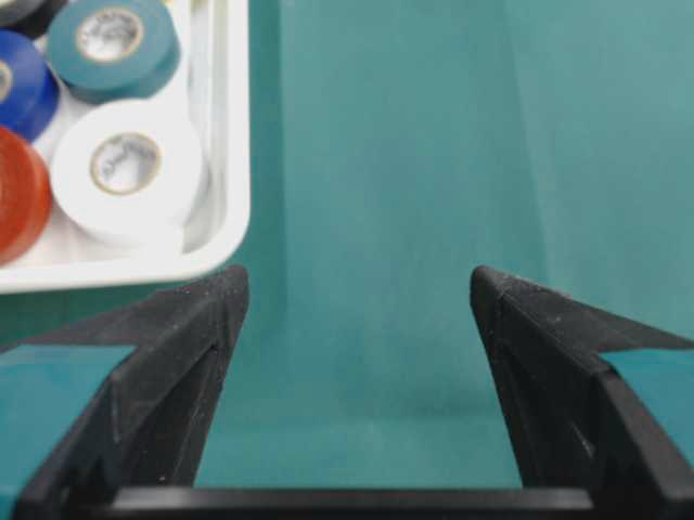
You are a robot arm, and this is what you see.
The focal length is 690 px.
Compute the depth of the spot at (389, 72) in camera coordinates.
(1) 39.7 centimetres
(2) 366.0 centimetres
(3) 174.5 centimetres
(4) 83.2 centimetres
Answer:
1
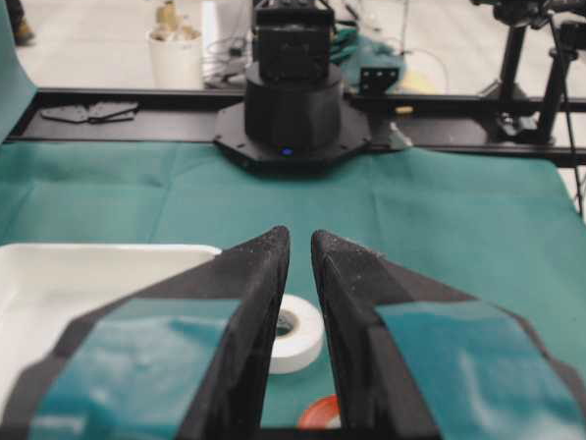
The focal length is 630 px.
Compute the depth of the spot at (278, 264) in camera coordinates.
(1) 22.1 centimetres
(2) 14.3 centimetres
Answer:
2
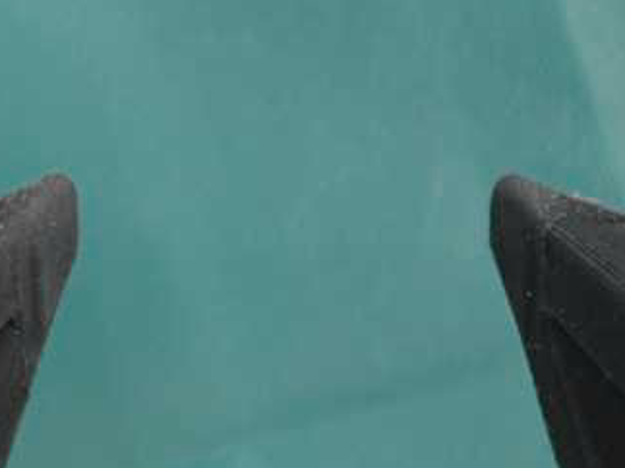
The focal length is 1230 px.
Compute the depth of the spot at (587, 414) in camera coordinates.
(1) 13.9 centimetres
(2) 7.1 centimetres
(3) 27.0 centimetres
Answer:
1
